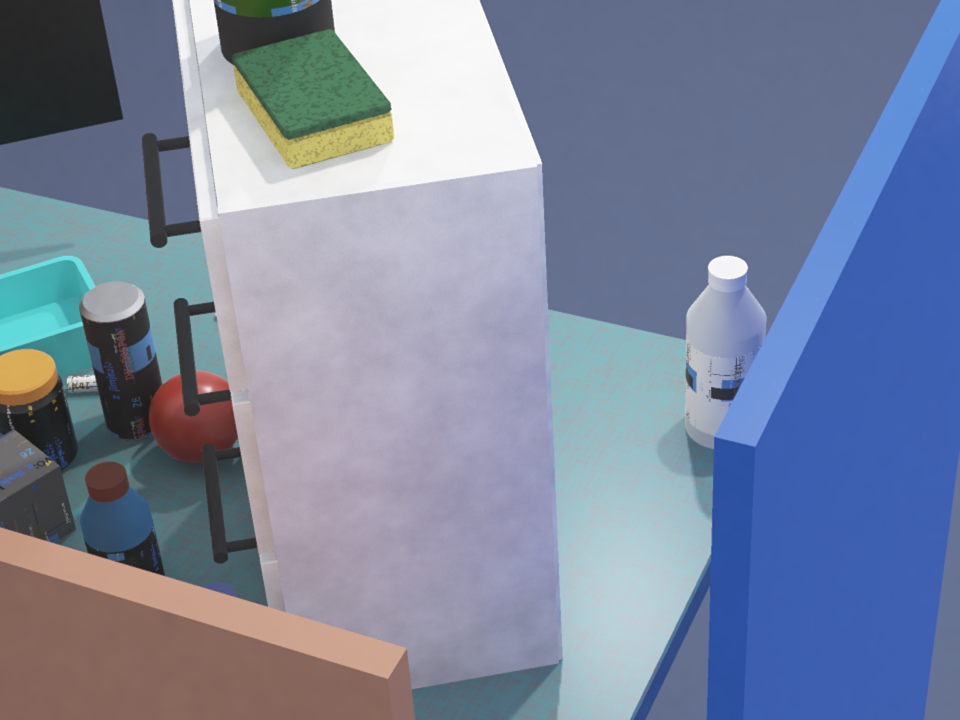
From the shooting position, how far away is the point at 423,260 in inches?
46.18

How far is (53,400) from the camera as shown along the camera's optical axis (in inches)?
61.68

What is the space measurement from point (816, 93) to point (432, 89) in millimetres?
2445

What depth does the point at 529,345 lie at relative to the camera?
122.9 cm

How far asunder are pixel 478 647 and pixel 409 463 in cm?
18.8

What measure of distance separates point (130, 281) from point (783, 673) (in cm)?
90.9

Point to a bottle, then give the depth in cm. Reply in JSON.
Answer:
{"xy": [720, 346], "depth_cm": 152.0}

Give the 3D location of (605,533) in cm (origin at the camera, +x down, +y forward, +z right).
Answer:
(13.6, 151.9, 9.8)

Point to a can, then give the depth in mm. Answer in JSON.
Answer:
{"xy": [121, 356], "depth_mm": 1576}

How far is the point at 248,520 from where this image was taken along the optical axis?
5.096 feet

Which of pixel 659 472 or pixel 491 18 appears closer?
pixel 659 472

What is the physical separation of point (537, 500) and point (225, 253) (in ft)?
0.978

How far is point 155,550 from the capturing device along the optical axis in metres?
1.449

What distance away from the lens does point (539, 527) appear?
1328 millimetres

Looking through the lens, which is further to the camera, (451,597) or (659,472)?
(659,472)

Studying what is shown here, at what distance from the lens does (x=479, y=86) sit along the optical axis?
4.007 ft

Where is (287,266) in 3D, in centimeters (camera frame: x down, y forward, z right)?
(-5.6, 115.8, -11.5)

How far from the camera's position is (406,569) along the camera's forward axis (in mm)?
1330

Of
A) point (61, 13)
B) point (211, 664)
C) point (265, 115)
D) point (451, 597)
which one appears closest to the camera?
point (211, 664)
